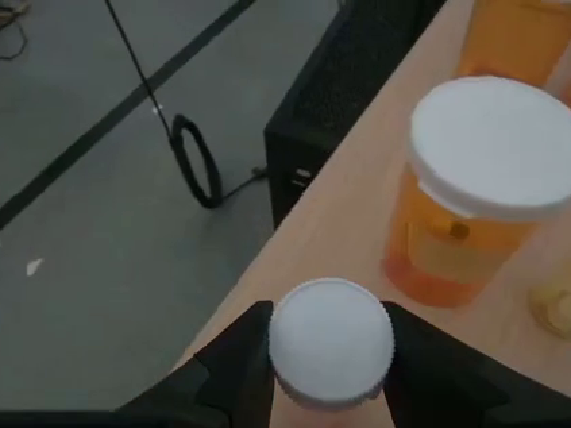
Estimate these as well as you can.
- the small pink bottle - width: 2.7cm
